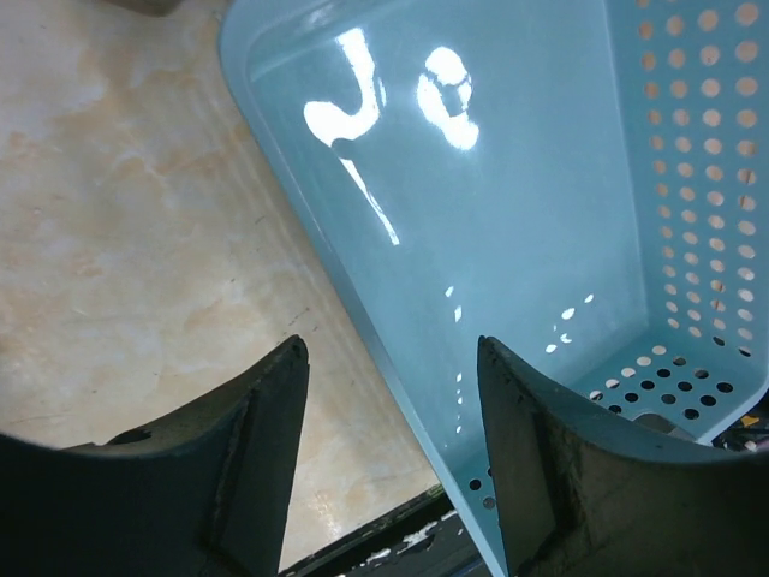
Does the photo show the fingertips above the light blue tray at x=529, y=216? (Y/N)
N
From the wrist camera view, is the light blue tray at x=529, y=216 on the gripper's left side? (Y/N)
N
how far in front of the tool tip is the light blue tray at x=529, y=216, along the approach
about 0.125 m
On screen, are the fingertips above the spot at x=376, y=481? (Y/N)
Y
